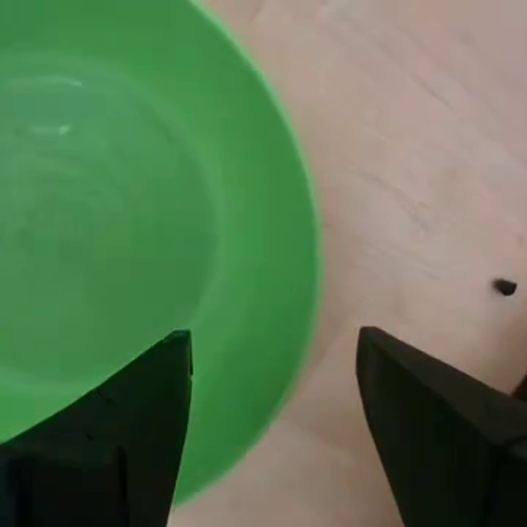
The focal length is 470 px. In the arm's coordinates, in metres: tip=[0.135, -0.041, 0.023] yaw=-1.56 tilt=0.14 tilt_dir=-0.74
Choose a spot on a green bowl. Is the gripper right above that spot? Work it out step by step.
Green bowl: pixel (35, 202)
Going straight down, the gripper lands at: (255, 310)
Offset right in the image: about -0.059 m
Offset up in the image: about 0.030 m
Image right, in the arm's axes = (cos(yaw), sin(yaw)) = (cos(-1.56), sin(-1.56)) = (0.011, -1.000)
Image up, in the arm's axes = (-sin(yaw), cos(yaw)) = (1.000, 0.011)
Move = offset right * image right + offset up * image up = -0.059 * (0.011, -1.000) + 0.030 * (1.000, 0.011) = (0.029, 0.059) m
Goal = tip + move = (0.135, -0.041) + (0.029, 0.059) = (0.164, 0.018) m
Length of the move = sqrt(0.029^2 + 0.059^2) = 0.066 m
Lined up (within 0.02 m)? 0.066 >= 0.02, so no
